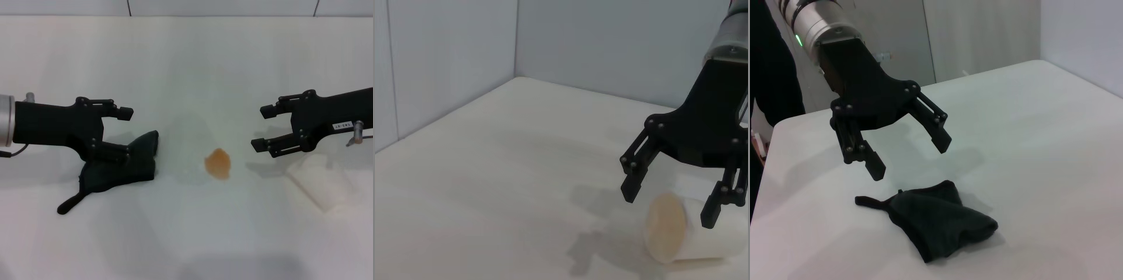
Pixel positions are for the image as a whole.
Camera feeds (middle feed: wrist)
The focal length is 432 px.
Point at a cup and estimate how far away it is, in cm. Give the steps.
Location: (706, 237)
Edge pixels: (645, 221), (742, 249)
Span in the image = √((742 - 645)² + (249 - 221)²) = 101 px
Physical span ≈ 10.4 cm
Distance = focal length · physical span / span in the image = 432 · 10.4 / 101 = 44.5 cm
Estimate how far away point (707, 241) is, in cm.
42.3
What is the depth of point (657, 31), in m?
0.819
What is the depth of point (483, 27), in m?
0.758
